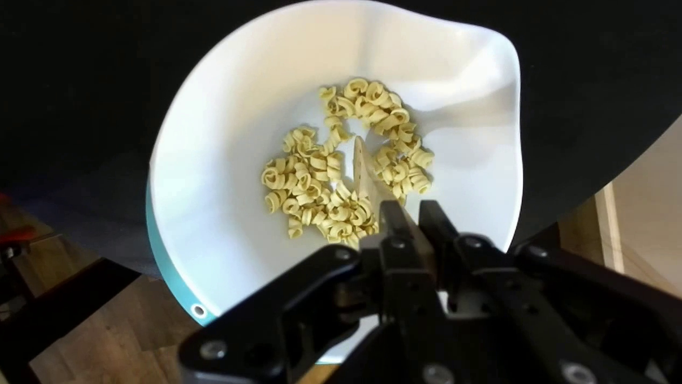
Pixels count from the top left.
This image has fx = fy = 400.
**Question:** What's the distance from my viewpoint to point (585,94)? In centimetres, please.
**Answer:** Around 40.9 cm

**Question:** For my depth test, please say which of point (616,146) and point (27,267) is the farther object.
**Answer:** Point (27,267)

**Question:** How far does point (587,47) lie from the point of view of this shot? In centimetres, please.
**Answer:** Around 39.9 cm

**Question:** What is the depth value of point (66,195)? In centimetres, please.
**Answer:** Around 53.6 cm

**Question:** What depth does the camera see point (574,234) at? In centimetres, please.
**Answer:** Around 133.7 cm

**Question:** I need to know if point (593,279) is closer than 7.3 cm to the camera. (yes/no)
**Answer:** No

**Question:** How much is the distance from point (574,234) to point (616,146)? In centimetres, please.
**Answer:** Around 106.5 cm

